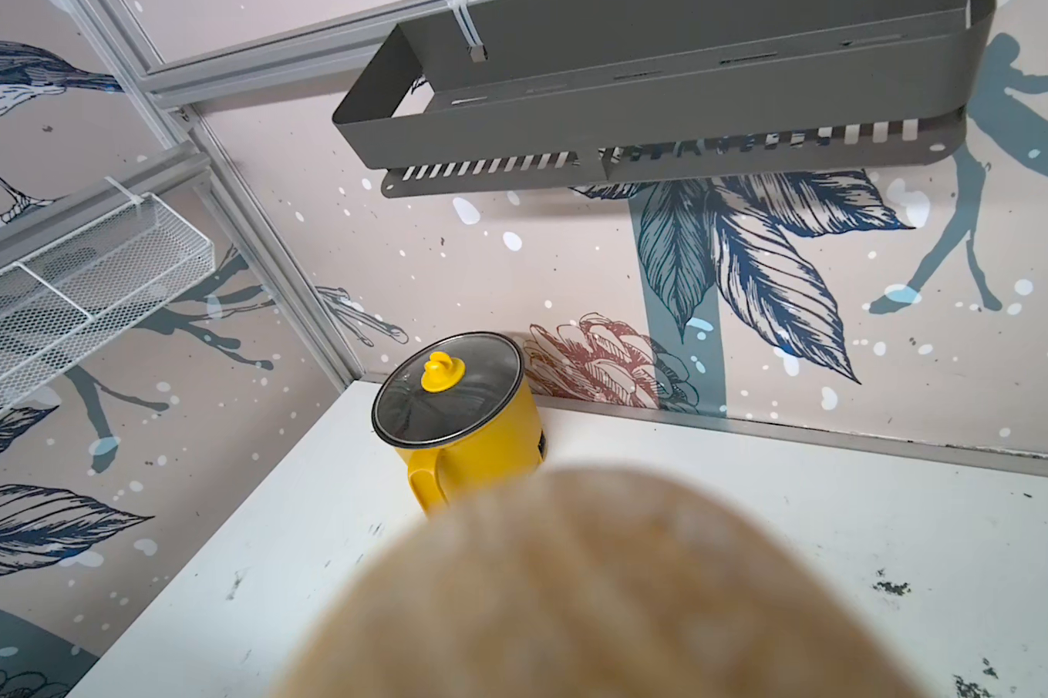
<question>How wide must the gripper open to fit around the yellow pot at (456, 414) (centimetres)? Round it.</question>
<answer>About 15 centimetres.</answer>
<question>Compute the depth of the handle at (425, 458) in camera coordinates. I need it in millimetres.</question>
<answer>About 506 millimetres.</answer>
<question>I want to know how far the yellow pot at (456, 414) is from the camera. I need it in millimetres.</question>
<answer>About 532 millimetres.</answer>
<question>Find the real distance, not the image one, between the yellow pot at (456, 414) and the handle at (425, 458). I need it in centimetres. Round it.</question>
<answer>About 5 centimetres.</answer>
